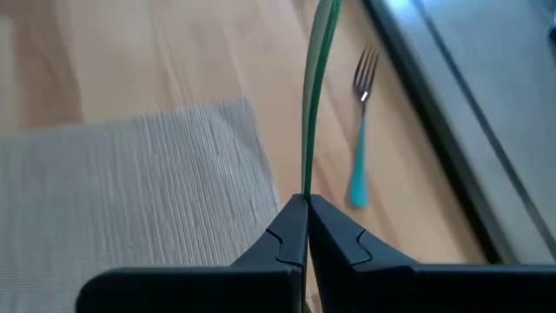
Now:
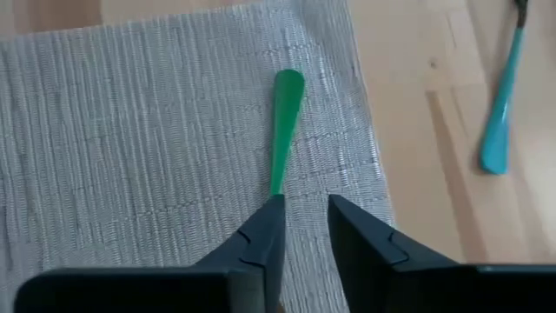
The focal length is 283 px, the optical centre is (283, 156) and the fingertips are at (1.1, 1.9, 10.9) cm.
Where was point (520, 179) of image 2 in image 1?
[380, 209]
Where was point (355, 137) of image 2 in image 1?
[263, 189]
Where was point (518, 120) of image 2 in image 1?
[372, 172]
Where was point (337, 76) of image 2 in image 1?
[248, 150]
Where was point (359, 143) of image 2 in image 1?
[265, 193]
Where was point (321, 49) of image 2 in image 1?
[236, 132]
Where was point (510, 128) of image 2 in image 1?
[368, 177]
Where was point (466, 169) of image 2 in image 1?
[343, 206]
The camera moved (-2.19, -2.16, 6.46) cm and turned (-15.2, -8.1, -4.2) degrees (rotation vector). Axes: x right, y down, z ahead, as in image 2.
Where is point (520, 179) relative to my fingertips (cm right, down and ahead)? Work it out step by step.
In image 1: (380, 209)
Lens distortion: small
Without the rotation = (380, 209) rotated by (15.2, 8.1, 4.2) degrees = (424, 143)
Shift in x = 424 - 520 = -96 px
Pixels from centre = 424 - 283 = 141 px
Depth = (focal length * move right - pixels from centre * move ahead) / shift = (283 * (-2.19) - 141 * 6.46) / (-96) = (-619.77 - 910.86) / (-96) = -1530.63 / (-96) = 15.9 cm
Right of the camera ~ 13.5 cm
Down from the camera ~ 1.3 cm
From the fingertips = (right, down, depth) - fingertips = (13.5, 1.3, 15.9) - (1.1, 1.9, 10.9) = (12.4, -0.6, 5.0) cm
Would closing now pinch that exact spot? no
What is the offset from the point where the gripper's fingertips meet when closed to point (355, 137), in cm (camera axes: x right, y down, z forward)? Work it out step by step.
In image 1: (263, 189)
Lens distortion: small
Without the rotation = (263, 189) rotated by (15.2, 8.1, 4.2) degrees = (304, 113)
Shift in x = 304 - 355 = -51 px
Pixels from centre = 304 - 283 = 21 px
Depth = (focal length * move right - pixels from centre * move ahead) / shift = (283 * (-2.19) - 21 * 6.46) / (-51) = (-619.77 - 135.66) / (-51) = -755.43 / (-51) = 14.8 cm
Right of the camera = (x - centre x) * depth / focal length = (355 - 283) * 14.8 / 283 = 3.8 cm
Down from the camera = (y - centre y) * depth / focal length = (137 - 156) * 14.8 / 283 = -1.0 cm
From the fingertips = (right, down, depth) - fingertips = (3.8, -1.0, 14.8) - (1.1, 1.9, 10.9) = (2.7, -2.9, 3.9) cm
Would closing now pinch that exact spot? no
